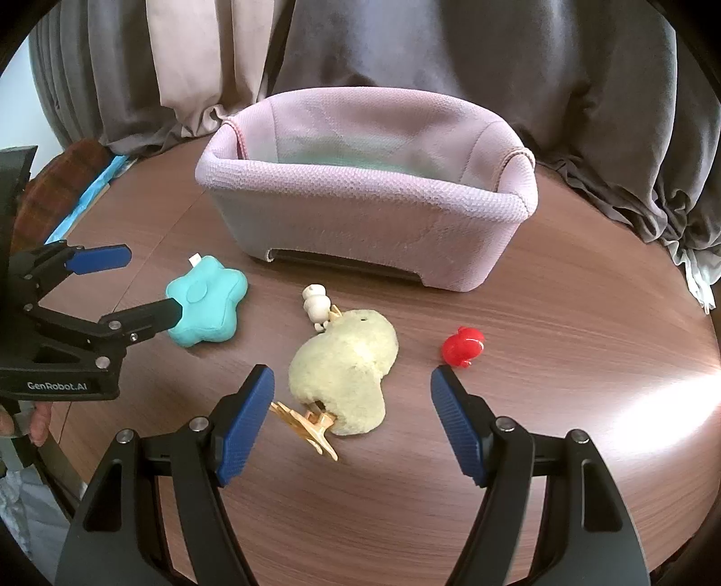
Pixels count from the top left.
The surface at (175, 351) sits 19 cm from the camera.
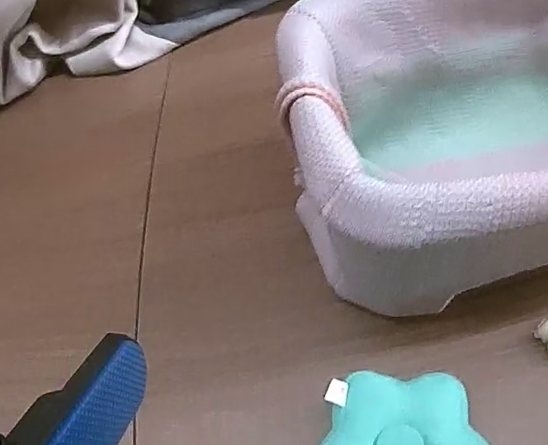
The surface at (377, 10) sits 23 cm from the camera.
